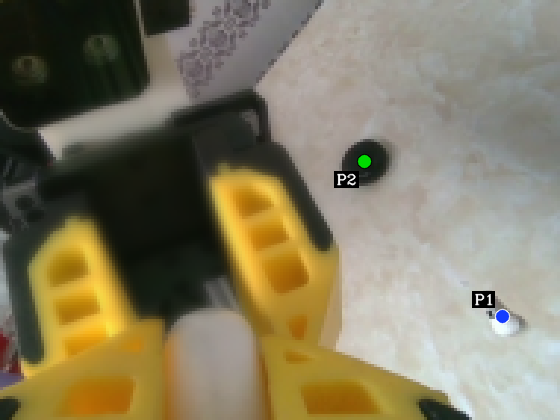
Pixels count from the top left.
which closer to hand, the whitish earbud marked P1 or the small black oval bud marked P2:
whitish earbud
